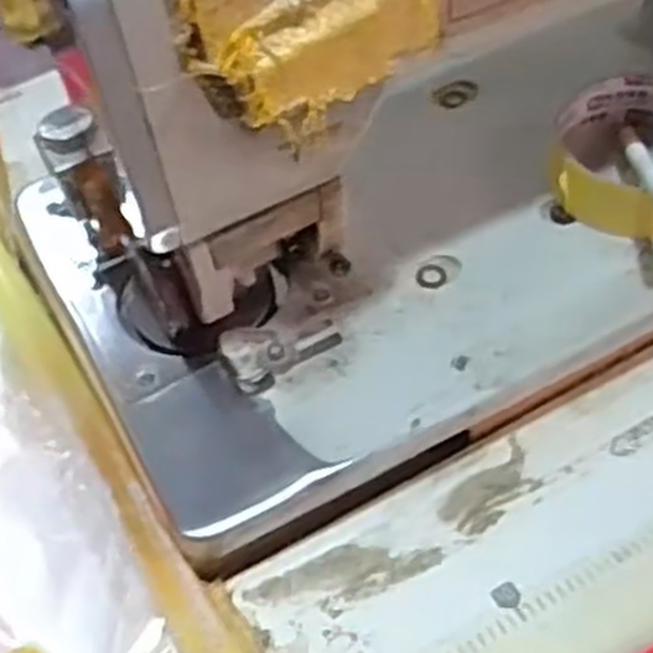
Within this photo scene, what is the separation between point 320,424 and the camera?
1.349 ft

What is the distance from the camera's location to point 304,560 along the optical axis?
0.426m

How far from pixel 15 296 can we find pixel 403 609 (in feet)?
0.808

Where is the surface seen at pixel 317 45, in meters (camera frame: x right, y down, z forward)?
(-0.003, -0.087, 0.305)

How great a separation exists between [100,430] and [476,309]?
179mm

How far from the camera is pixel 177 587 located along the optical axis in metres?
0.395

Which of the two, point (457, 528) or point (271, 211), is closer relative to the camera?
point (271, 211)

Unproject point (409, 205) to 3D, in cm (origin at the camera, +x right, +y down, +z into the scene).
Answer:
(4.2, -6.2, 49.6)

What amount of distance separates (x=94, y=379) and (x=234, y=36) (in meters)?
0.205

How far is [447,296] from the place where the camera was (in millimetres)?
443

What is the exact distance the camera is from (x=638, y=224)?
45.6 cm

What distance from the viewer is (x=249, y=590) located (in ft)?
1.375

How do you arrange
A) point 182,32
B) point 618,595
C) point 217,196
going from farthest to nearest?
point 618,595
point 217,196
point 182,32

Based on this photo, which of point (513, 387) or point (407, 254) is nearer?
point (513, 387)

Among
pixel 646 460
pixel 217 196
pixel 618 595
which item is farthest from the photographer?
pixel 646 460

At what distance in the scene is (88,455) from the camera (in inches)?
16.84

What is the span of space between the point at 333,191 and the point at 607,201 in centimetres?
14.6

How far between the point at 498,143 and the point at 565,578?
0.229 metres

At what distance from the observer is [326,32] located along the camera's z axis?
0.996 ft

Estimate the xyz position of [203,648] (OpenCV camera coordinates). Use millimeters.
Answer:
(-49, 129, 379)

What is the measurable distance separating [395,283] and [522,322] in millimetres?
62

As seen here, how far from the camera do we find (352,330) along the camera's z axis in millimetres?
438
